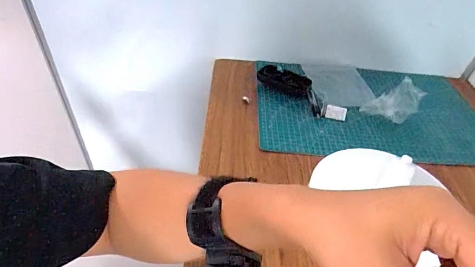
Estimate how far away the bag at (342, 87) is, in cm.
69.0
